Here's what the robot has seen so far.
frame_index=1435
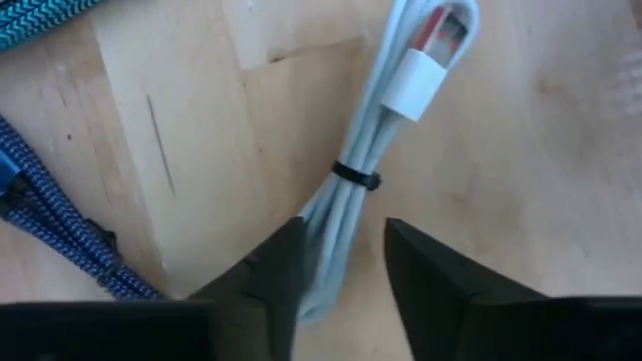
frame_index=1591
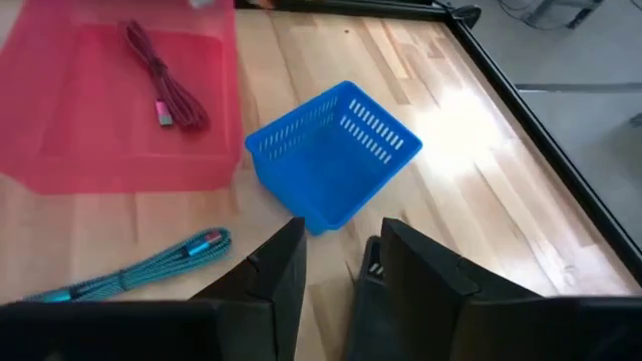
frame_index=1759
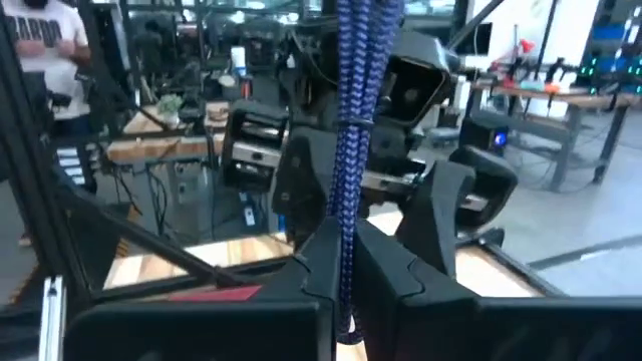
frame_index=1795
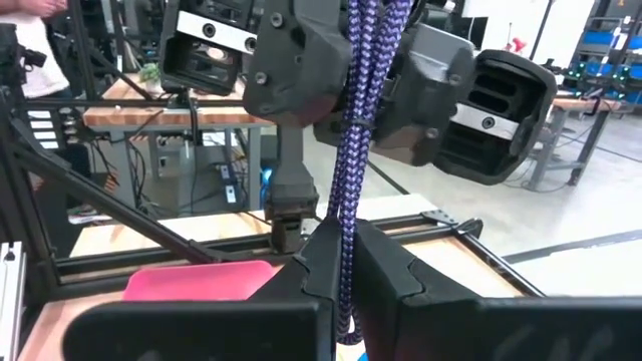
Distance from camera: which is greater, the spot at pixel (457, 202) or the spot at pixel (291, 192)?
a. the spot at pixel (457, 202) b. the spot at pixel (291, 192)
a. the spot at pixel (457, 202)
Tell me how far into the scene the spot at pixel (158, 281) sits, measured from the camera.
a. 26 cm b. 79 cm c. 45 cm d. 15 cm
c. 45 cm
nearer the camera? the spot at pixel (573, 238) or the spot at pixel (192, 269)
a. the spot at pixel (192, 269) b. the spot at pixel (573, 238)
a. the spot at pixel (192, 269)
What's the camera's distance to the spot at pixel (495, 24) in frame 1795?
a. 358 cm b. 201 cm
a. 358 cm
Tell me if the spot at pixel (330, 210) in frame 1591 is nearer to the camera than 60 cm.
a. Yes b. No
a. Yes
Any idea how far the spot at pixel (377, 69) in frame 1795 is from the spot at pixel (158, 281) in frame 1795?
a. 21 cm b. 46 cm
b. 46 cm
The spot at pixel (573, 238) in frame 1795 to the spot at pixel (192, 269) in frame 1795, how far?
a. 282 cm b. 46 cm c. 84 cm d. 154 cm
a. 282 cm
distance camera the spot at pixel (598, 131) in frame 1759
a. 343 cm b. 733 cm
a. 343 cm
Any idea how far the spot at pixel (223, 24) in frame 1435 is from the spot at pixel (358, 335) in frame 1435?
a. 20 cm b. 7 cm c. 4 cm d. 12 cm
d. 12 cm
